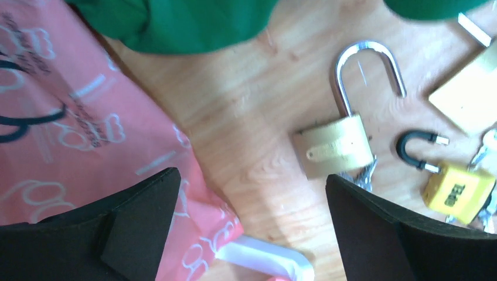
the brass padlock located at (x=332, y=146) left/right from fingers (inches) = right by 3
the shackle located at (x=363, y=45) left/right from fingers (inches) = right by 4
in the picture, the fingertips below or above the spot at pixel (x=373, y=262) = above
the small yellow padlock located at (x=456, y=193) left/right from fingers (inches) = right by 7
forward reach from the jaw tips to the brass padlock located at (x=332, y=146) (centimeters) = 7
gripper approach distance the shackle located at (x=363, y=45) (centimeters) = 13
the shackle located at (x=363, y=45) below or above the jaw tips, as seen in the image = above
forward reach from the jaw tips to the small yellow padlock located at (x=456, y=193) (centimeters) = 3
